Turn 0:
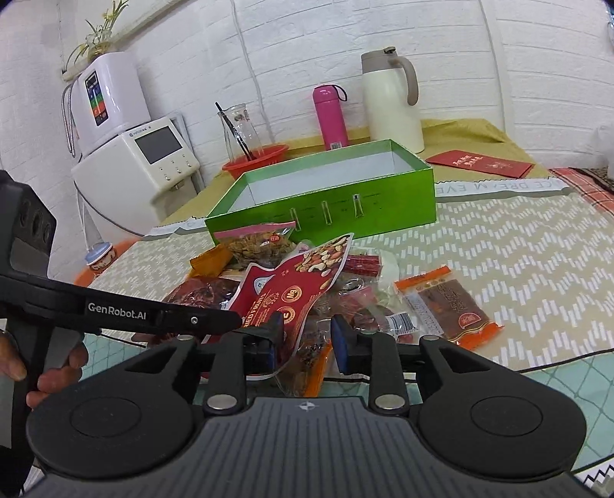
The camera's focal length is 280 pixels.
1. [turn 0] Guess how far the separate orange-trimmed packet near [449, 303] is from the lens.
20.5cm
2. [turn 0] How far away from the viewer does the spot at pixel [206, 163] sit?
90.5cm
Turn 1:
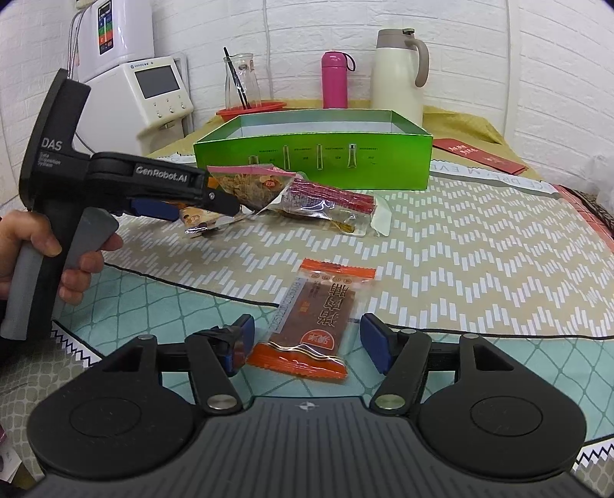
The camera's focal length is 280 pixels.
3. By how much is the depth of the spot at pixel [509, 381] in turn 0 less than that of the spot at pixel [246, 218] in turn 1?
23.1cm
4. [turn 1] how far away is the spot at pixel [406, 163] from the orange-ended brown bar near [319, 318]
22.3cm
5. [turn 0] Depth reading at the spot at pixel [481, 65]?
52.6cm
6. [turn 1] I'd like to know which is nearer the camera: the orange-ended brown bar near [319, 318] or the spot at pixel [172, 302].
the orange-ended brown bar near [319, 318]
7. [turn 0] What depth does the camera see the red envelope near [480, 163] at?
46.3cm
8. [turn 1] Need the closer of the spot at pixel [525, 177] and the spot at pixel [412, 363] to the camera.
the spot at pixel [412, 363]
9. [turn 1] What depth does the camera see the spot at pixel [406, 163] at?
30.5cm
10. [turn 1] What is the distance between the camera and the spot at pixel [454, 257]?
21.4cm
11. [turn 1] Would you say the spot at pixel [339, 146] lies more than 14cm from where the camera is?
yes
